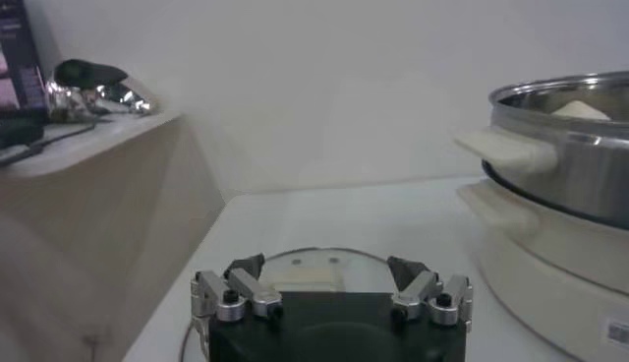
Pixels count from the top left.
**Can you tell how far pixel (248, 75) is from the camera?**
24.8 inches

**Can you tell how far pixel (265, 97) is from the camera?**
25.4 inches

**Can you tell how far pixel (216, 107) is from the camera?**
25.9 inches

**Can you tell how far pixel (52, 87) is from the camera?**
23.5 inches

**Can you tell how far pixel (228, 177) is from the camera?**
28.2 inches

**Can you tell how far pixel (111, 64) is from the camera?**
25.1 inches

